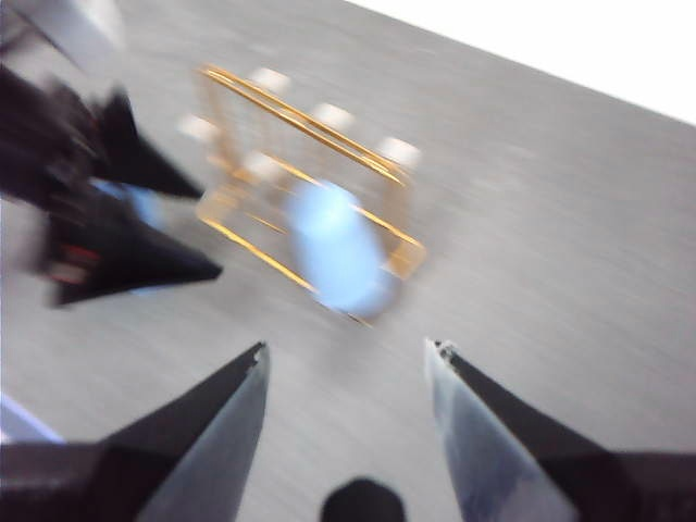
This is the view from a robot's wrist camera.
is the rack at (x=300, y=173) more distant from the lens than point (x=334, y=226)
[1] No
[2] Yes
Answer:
[2] Yes
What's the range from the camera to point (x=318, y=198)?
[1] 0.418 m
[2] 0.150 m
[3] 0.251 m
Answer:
[1] 0.418 m
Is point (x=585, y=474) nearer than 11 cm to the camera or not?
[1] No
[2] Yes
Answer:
[2] Yes
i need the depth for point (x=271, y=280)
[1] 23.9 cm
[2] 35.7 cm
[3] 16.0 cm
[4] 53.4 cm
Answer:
[4] 53.4 cm
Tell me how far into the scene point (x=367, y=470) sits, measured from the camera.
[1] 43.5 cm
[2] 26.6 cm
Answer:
[1] 43.5 cm
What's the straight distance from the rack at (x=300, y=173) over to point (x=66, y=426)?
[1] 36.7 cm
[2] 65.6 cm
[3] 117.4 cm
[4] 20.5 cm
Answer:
[1] 36.7 cm
